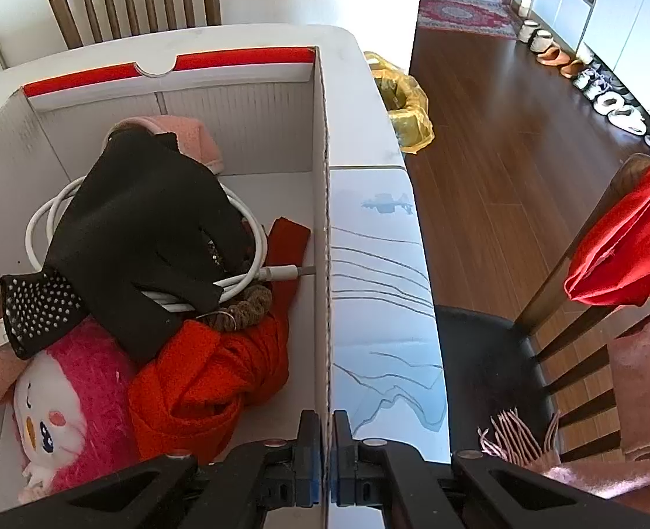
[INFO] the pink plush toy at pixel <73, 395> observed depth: 14.3 centimeters.
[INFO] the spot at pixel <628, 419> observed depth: 34.2 centimeters.
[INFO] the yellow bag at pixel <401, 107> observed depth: 119.3 centimeters.
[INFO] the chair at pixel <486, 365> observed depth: 58.0 centimeters.
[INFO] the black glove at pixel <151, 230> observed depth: 17.7 centimeters.
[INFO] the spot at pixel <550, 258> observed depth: 118.8 centimeters.
